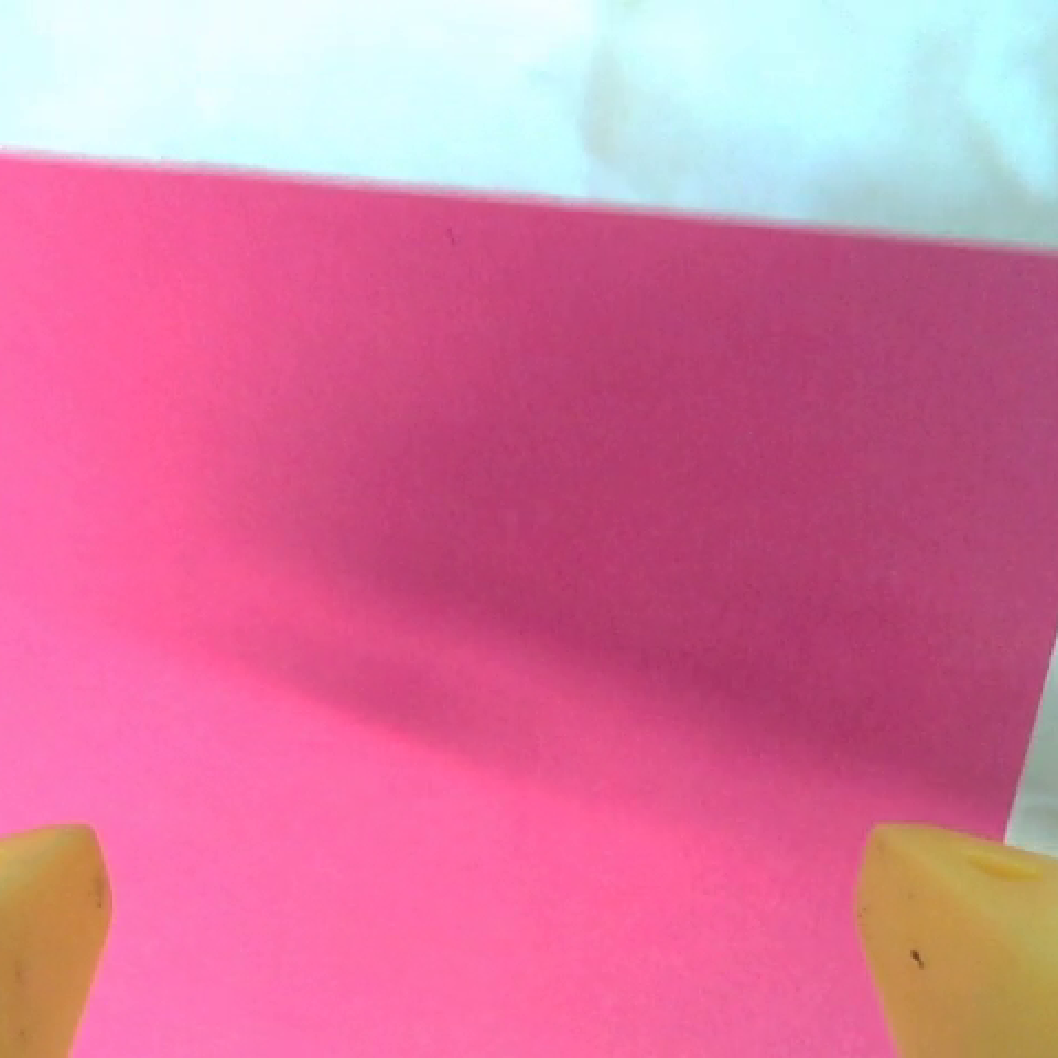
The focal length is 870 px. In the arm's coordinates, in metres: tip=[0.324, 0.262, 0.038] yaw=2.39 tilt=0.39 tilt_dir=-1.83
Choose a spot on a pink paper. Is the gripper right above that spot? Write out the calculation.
Pink paper: pixel (481, 589)
Where the gripper would land: (522, 769)
Offset right in the image ≈ -0.005 m
Offset up in the image ≈ 0.026 m
Image right, in the arm's axes = (cos(yaw), sin(yaw)) = (cos(2.39), sin(2.39)) = (-0.731, 0.683)
Image up, in the arm's axes = (-sin(yaw), cos(yaw)) = (-0.683, -0.731)
Move = offset right × image right + offset up × image up = -0.005 × (-0.731, 0.683) + 0.026 × (-0.683, -0.731) = (-0.014, -0.022) m
Target = tip + move = (0.324, 0.262) + (-0.014, -0.022) = (0.310, 0.240) m
Length of the move = √((-0.014)² + (-0.022)²) = 0.026 m
Lined up (within 0.02 m)? 0.026 ≥ 0.02, so no
